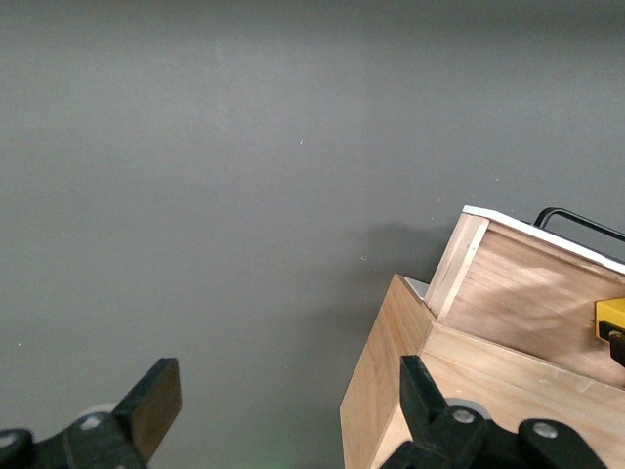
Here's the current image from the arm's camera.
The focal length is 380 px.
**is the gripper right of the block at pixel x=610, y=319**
Nope.

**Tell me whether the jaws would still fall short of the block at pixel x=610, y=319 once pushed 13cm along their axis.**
Yep.

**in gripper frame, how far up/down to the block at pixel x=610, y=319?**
5.4cm down.

